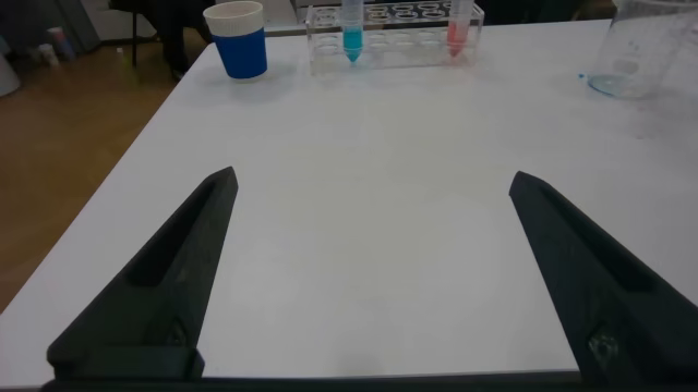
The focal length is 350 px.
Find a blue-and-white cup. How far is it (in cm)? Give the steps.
Location: (229, 31)
Endpoints: (215, 43), (264, 37)
Span in the image = √((264 − 215)² + (43 − 37)²) = 49 px
Actual span ≈ 6.5 cm
Distance from the camera = focal length × actual span / span in the image = 350 × 6.5 / 49 = 46.4 cm
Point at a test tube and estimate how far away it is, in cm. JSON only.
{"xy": [461, 23], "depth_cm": 47.6}
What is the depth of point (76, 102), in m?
2.06
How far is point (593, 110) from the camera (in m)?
0.41
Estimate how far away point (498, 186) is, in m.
0.32
